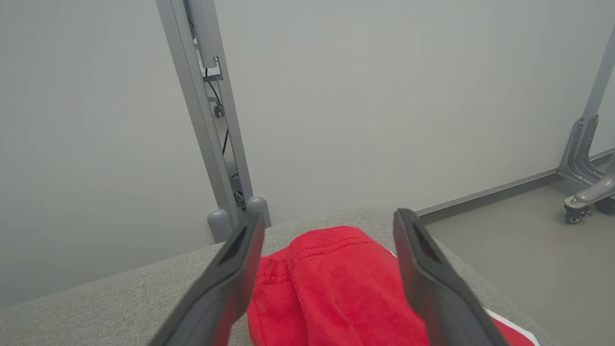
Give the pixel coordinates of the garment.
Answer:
(337, 309)

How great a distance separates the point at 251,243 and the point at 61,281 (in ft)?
2.109

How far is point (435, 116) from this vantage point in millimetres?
708

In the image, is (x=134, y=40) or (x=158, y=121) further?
(x=158, y=121)

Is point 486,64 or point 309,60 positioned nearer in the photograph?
point 309,60

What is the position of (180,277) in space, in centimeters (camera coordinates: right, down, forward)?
(-11.1, 9.3, 28.4)

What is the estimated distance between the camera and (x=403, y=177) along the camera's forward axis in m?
0.761

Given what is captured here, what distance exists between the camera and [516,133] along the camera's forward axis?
2.725ft

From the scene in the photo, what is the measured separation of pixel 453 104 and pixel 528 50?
0.707ft

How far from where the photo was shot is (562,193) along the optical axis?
97.3 cm

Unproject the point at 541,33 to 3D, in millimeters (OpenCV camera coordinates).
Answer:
(526, -315, 703)

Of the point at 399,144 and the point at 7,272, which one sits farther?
the point at 399,144

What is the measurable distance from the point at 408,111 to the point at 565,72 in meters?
0.481

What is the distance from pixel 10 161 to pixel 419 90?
0.694m

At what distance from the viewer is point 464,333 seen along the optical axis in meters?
0.061

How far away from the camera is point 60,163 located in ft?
1.587

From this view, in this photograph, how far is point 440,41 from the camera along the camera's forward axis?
62.6cm

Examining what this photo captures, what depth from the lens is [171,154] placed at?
53.7 cm
